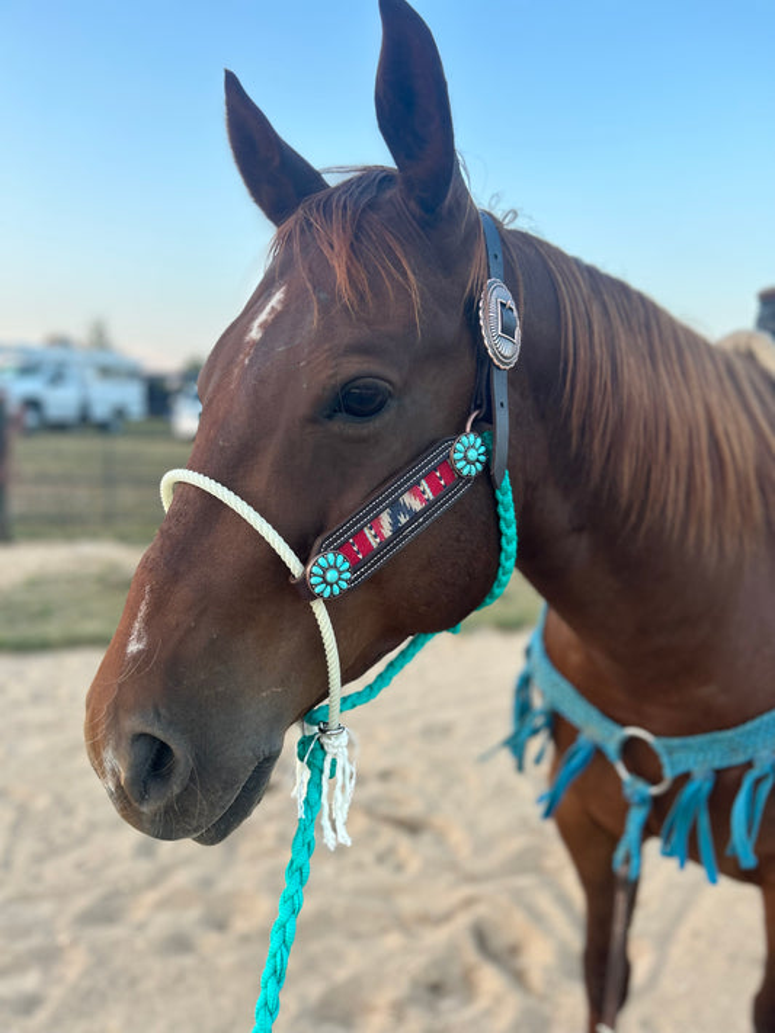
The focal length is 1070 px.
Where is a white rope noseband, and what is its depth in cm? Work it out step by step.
Position in the image: (332, 725)
Opposite edges: (204, 475), (349, 844)
Apparent span = √((349 - 204)² + (844 - 475)²) = 396 px
Real span ≈ 30.0 cm
Distance from the camera = focal length · real span / apparent span = 1070 · 30.0 / 396 = 81.1 cm
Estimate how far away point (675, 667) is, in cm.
98.2
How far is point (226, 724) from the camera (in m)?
0.756
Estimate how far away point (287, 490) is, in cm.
76.4
